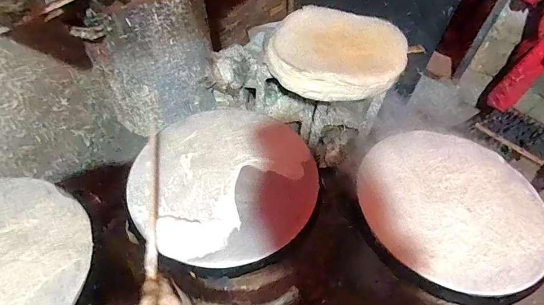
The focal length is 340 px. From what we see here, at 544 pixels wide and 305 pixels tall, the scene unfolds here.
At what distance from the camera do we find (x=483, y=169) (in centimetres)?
73.8

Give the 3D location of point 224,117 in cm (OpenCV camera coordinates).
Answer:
(-11.0, -8.1, 79.0)

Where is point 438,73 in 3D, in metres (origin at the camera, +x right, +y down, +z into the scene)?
(0.917, -0.439, 1.886)

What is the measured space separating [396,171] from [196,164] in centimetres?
42.4

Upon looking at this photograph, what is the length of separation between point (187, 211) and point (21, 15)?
49.6 centimetres

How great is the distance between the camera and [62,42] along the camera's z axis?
106.1 centimetres

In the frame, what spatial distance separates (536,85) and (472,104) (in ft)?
0.921

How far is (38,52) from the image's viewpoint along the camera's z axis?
103.0cm

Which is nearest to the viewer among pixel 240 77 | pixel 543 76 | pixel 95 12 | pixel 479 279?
pixel 479 279

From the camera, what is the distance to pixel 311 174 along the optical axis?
69.3 cm

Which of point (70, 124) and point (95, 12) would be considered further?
point (70, 124)

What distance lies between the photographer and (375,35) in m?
1.017

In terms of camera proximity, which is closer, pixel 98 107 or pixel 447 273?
pixel 447 273

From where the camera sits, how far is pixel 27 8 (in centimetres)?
66.3

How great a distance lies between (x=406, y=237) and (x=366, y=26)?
26.69 inches

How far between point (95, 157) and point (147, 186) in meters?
0.856

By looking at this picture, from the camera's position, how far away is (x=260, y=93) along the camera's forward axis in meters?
1.090

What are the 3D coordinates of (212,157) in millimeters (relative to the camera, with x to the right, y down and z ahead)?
(-126, 11, 715)

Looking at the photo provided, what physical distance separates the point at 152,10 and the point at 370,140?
0.771 metres

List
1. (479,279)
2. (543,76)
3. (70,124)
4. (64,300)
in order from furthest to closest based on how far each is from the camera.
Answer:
(543,76) > (70,124) > (479,279) > (64,300)

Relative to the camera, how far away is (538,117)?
1739 millimetres

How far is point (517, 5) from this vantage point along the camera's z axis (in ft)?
4.846

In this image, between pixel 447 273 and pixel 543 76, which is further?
pixel 543 76
